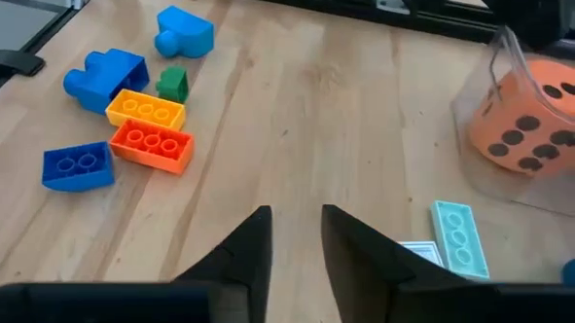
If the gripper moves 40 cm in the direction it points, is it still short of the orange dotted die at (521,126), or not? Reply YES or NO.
NO.
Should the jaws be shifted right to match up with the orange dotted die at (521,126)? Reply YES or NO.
YES.
